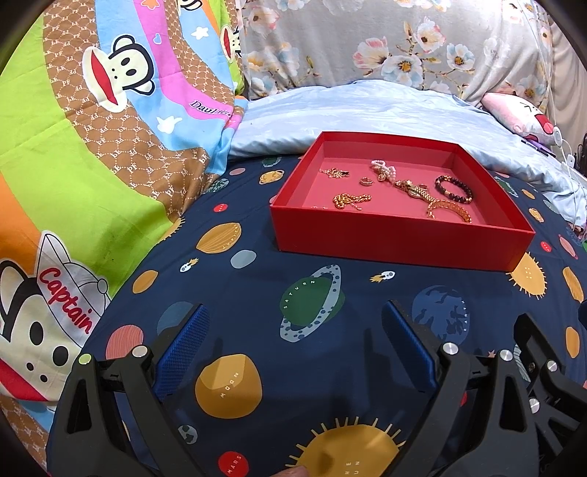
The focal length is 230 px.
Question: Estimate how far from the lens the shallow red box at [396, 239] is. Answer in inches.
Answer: The camera is 6.3 inches from the shallow red box at [396, 239].

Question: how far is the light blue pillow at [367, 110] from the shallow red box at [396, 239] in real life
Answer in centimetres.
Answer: Looks like 52.8 centimetres.

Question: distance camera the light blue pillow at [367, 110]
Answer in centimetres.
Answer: Roughly 53.0 centimetres.

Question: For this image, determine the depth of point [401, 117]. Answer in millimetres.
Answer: Its depth is about 461 millimetres.

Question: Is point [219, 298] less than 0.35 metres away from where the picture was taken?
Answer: yes

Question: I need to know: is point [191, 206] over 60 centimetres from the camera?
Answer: no

